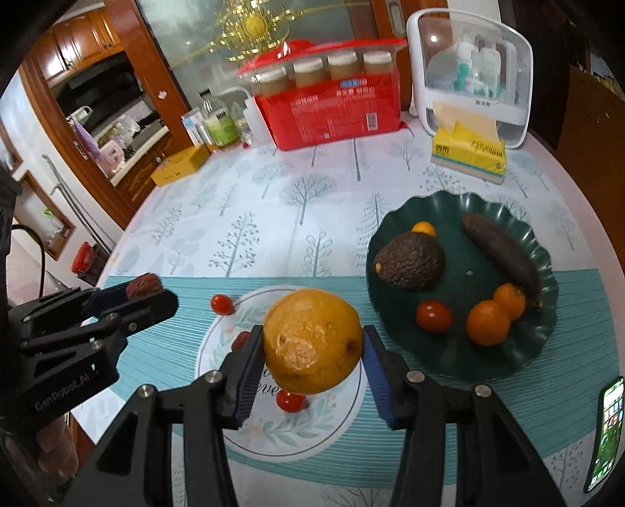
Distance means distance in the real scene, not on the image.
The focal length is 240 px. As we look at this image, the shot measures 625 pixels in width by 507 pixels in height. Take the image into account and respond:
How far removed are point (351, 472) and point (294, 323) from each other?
0.573 feet

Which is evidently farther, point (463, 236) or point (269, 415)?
point (463, 236)

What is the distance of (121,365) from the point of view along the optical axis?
0.276 meters

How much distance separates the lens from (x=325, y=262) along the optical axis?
0.292m

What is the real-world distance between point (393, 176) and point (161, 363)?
0.452 metres

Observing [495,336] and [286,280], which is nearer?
[495,336]

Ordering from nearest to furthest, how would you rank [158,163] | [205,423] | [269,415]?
[205,423]
[269,415]
[158,163]

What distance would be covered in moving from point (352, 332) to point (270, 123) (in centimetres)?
46.1

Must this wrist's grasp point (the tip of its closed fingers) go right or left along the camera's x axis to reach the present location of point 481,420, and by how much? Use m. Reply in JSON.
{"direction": "right", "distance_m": 0.052}

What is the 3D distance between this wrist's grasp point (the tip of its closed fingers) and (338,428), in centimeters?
12.7

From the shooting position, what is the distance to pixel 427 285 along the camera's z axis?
0.672 ft

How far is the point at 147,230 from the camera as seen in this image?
47.0cm

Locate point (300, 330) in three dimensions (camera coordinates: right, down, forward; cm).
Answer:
(-0.5, 2.7, 10.2)

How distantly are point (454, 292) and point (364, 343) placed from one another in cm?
16.6

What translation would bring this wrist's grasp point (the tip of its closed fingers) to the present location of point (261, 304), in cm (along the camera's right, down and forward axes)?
(-6.3, 0.7, 15.1)

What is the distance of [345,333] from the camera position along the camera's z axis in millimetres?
105

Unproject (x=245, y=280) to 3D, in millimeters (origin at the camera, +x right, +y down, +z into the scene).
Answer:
(-90, 16, 307)

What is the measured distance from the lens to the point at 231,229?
37.4cm

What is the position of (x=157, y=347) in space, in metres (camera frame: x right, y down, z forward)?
(-0.227, 0.116, 0.281)

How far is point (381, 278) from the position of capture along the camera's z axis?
0.226m

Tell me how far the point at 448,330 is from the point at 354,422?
125 millimetres

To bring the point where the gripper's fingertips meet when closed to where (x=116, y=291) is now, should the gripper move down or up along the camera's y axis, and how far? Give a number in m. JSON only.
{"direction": "up", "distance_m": 0.021}

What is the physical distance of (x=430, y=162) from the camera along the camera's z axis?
35.5cm

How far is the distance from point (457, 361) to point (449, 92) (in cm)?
43.2

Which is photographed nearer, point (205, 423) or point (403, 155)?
point (205, 423)

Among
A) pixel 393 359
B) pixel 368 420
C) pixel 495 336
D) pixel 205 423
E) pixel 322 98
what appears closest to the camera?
pixel 205 423

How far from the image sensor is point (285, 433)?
0.628ft
